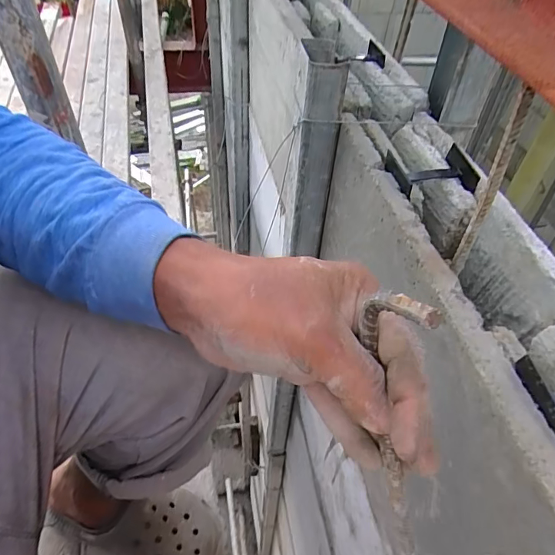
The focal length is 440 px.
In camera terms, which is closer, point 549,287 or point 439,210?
point 549,287

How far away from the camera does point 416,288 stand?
0.38 metres

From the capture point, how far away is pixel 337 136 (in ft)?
1.75

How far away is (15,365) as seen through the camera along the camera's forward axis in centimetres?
34.2

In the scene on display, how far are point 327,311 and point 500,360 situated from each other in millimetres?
174

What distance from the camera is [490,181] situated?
0.35 m

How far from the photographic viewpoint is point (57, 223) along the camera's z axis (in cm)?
26.2

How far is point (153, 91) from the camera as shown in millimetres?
1701

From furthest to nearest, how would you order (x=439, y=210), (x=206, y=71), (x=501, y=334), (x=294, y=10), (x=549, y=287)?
(x=206, y=71), (x=294, y=10), (x=439, y=210), (x=549, y=287), (x=501, y=334)

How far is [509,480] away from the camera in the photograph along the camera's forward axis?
11.13 inches

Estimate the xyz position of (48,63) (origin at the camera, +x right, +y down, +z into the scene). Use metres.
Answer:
(-0.252, -0.236, 0.479)

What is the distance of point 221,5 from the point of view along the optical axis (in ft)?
5.57

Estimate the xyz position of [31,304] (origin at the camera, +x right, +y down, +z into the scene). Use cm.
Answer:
(-19.5, 2.2, 34.5)

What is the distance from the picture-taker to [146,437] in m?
0.35

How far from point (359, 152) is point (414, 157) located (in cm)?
7.1

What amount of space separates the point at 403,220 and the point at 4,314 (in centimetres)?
35.2

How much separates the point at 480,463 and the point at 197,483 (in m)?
0.54

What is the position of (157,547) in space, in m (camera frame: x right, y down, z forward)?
(-0.165, 0.371, 0.598)

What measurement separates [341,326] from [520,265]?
10.45 inches

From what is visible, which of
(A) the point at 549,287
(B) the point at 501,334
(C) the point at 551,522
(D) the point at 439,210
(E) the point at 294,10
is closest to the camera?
(C) the point at 551,522

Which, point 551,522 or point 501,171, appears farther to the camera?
point 501,171

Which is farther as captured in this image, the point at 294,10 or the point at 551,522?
the point at 294,10

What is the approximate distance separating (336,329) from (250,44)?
1087 mm
